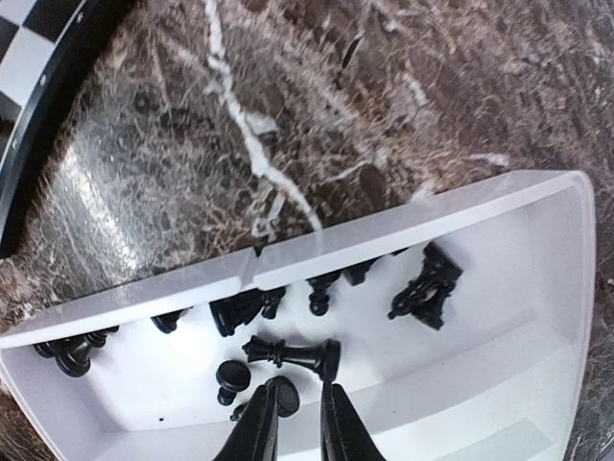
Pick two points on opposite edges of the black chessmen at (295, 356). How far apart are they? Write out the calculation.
Real size ~ 4.0 cm
Endpoints: (243, 350), (339, 361)
Size in the image = sqrt((339 - 243)**2 + (361 - 350)**2) = 97 px
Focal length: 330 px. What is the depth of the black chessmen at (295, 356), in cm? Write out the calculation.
Depth = focal length * real size / size in the image = 330 * 4.0 / 97 = 13.6 cm
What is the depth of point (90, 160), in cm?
12.7
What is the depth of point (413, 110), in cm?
12.9
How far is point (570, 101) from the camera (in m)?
0.129
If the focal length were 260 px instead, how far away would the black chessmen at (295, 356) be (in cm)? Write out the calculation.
Depth = focal length * real size / size in the image = 260 * 4.0 / 97 = 10.7 cm
